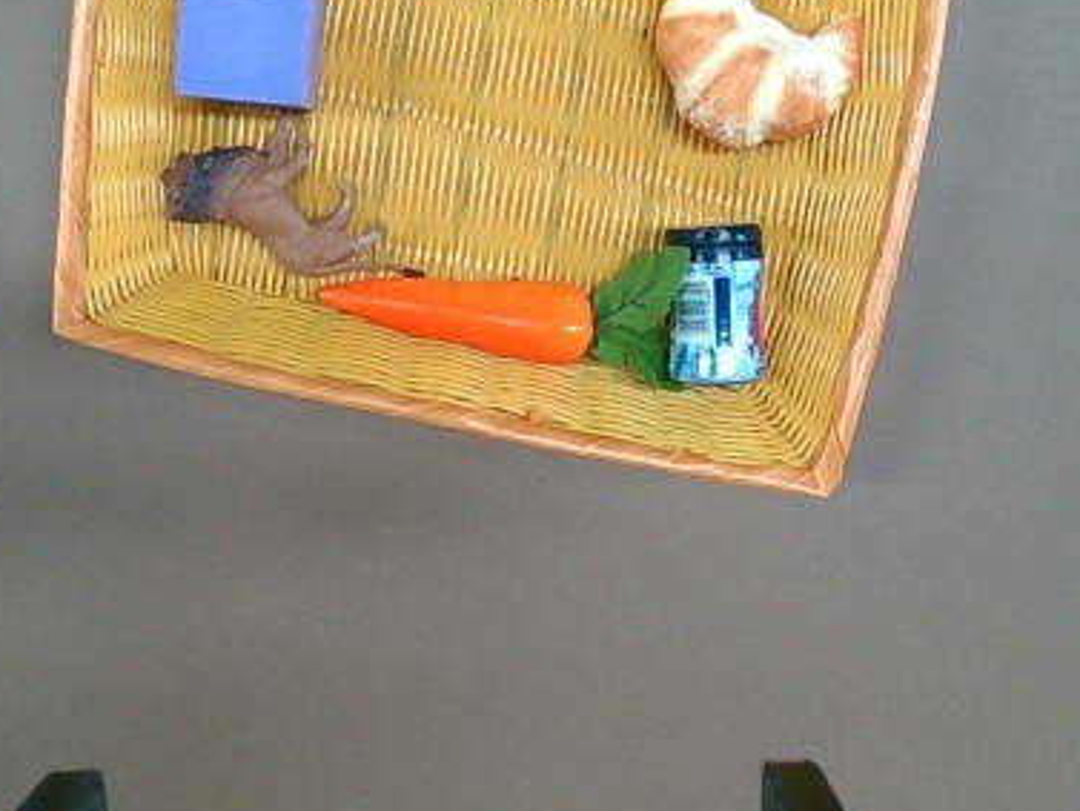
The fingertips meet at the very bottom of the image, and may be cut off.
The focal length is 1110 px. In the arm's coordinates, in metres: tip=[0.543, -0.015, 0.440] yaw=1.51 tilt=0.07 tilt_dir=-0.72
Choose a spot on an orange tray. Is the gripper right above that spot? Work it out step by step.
Orange tray: at (93, 30)
Spot straight below the gripper: (520, 354)
Offset right in the image ≈ -0.192 m
Offset up in the image ≈ 0.158 m
Image right, in the arm's axes = (cos(yaw), sin(yaw)) = (cos(1.51), sin(1.51)) = (0.061, 0.998)
Image up, in the arm's axes = (-sin(yaw), cos(yaw)) = (-0.998, 0.061)
Move = offset right × image right + offset up × image up = -0.192 × (0.061, 0.998) + 0.158 × (-0.998, 0.061) = (-0.169, -0.182) m
Target = tip + move = (0.543, -0.015) + (-0.169, -0.182) = (0.374, -0.197) m
Length of the move = √((-0.169)² + (-0.182)²) = 0.248 m
Lined up (within 0.02 m)? 0.248 ≥ 0.02, so no
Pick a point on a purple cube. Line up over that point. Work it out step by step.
Purple cube: at (244, 30)
Spot straight below the gripper: (520, 354)
Offset right in the image ≈ -0.124 m
Offset up in the image ≈ 0.157 m
Image right, in the arm's axes = (cos(yaw), sin(yaw)) = (cos(1.51), sin(1.51)) = (0.061, 0.998)
Image up, in the arm's axes = (-sin(yaw), cos(yaw)) = (-0.998, 0.061)
Move = offset right × image right + offset up × image up = -0.124 × (0.061, 0.998) + 0.157 × (-0.998, 0.061) = (-0.164, -0.114) m
Target = tip + move = (0.543, -0.015) + (-0.164, -0.114) = (0.379, -0.129) m
Length of the move = √((-0.164)² + (-0.114)²) = 0.200 m
Lined up already (within 0.02 m)? 0.200 ≥ 0.02, so no
